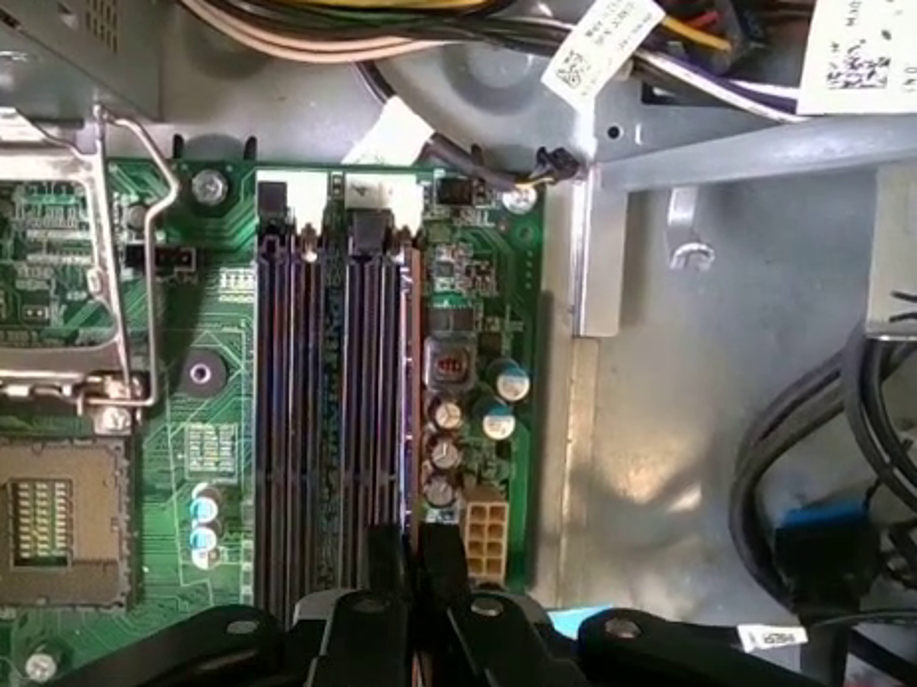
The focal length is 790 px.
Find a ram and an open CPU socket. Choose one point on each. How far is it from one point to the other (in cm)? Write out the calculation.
Ram: at (412, 424), depth ≈ 17.7 cm
Open CPU socket: at (30, 523), depth ≈ 18.6 cm
Offset in the image plane ≈ 9.4 cm
Depth offset = 18.6 - 17.7 = 0.9 cm
Straight-line distance = √(offset in the image plane² + depth offset²) = √(9.4² + 0.9²) = 9.4 cm
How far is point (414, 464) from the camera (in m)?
0.18
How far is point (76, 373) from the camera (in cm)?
17.7
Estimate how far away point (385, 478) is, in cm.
18.3
